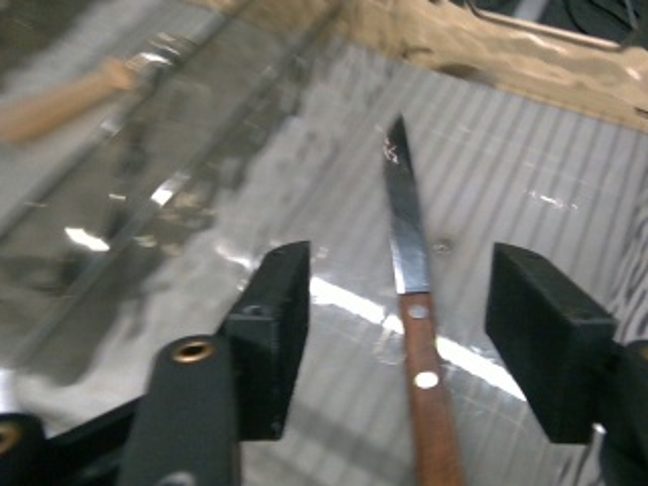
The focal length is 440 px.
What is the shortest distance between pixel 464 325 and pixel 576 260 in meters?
0.061

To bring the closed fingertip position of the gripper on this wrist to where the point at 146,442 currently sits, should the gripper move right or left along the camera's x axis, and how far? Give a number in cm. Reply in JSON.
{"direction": "left", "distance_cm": 3.8}

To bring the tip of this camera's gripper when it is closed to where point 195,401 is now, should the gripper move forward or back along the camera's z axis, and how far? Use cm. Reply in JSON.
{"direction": "back", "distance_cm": 5.2}

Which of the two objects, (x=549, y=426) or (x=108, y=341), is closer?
(x=549, y=426)

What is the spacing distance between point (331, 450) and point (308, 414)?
0.016 m

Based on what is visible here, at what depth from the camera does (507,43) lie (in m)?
0.240

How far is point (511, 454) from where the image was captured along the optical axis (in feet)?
0.517

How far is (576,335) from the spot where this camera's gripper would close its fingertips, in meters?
0.050

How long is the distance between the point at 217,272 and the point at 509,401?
133mm

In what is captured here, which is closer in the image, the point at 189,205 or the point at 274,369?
the point at 274,369

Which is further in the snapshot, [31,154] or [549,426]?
[31,154]

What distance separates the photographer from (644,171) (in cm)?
20.8

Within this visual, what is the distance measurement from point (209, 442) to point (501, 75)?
0.845 ft

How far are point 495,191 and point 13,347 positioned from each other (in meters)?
0.210

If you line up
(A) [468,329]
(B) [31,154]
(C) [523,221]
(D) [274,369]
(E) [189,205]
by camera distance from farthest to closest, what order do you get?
(B) [31,154] → (C) [523,221] → (A) [468,329] → (E) [189,205] → (D) [274,369]

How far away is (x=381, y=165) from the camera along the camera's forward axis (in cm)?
23.1

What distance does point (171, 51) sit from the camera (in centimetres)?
29.8

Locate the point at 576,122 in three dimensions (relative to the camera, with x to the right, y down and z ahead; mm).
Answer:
(136, -65, 228)

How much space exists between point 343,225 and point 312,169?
3.5 cm

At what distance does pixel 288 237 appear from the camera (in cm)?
21.7

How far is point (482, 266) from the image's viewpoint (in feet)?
0.641

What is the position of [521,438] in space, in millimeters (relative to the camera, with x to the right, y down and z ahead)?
(74, 74, 160)

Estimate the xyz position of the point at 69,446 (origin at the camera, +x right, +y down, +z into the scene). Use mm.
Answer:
(-35, 29, 64)

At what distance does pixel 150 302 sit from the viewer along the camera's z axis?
0.665 feet

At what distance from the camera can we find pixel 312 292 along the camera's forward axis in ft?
0.663

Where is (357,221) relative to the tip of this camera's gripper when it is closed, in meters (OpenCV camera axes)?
(0.000, -0.017, 0.104)

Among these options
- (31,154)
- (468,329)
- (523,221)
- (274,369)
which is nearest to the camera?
(274,369)
